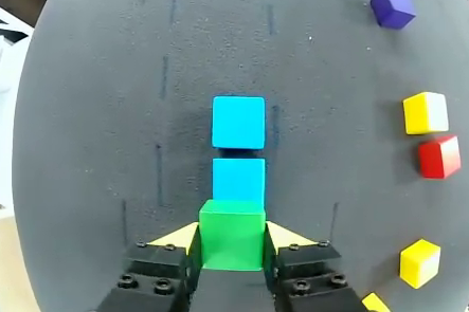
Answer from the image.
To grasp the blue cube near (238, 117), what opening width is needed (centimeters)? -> 3.0 cm.
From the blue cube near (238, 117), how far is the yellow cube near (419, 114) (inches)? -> 5.7 in.
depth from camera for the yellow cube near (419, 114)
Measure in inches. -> 5.0 in.
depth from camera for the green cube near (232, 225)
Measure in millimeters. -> 98 mm.
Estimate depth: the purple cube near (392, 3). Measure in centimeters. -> 12.6 cm.
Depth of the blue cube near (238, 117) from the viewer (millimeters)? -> 128 mm.
